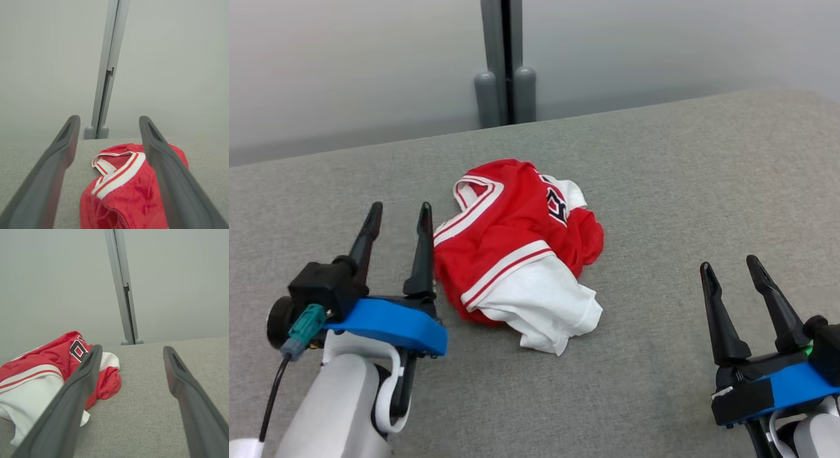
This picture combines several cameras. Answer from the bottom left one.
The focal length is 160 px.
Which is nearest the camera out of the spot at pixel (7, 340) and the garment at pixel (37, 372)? The garment at pixel (37, 372)
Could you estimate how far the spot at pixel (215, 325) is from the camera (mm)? Approx. 617 millimeters
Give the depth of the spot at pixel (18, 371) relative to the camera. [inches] Approx. 9.4 inches
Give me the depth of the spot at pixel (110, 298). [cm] Approx. 67.6 centimeters
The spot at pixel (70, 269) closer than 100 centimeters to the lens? Yes
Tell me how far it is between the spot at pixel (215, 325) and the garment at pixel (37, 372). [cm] Approx. 67.3 centimeters
